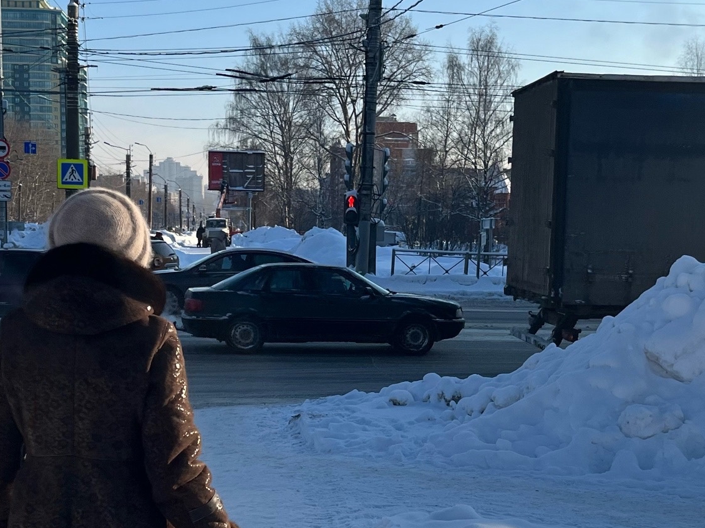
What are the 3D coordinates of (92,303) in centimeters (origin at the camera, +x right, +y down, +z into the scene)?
(-64, 10, 268)

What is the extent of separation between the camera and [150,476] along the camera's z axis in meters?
2.71

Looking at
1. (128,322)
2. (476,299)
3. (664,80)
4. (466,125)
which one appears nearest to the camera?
(128,322)

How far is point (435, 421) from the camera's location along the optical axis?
10003 mm

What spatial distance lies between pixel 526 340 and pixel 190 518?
52.6 feet

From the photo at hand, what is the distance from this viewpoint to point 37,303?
2707mm

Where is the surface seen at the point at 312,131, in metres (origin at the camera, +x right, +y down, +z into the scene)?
(-2.77, -9.23, 76.88)

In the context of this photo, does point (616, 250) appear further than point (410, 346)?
No

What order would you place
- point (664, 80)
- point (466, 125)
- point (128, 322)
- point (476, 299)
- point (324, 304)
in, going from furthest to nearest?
point (466, 125) > point (476, 299) > point (324, 304) > point (664, 80) > point (128, 322)

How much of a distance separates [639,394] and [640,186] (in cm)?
611

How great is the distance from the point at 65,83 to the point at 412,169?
161 ft

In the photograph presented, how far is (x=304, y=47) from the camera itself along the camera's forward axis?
6298 centimetres

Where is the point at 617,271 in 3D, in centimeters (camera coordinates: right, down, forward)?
(350, 11, 1422)

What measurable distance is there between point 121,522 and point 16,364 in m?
0.48

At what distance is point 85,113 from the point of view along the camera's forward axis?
39667mm

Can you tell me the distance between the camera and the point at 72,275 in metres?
2.71

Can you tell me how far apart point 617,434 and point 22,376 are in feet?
21.2

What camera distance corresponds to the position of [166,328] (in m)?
2.78

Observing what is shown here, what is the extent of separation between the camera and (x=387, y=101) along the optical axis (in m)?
60.0

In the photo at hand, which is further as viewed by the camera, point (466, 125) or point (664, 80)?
point (466, 125)

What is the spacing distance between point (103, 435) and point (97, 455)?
0.06 metres

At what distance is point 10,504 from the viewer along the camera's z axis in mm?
2812

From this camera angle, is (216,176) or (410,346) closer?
(410,346)
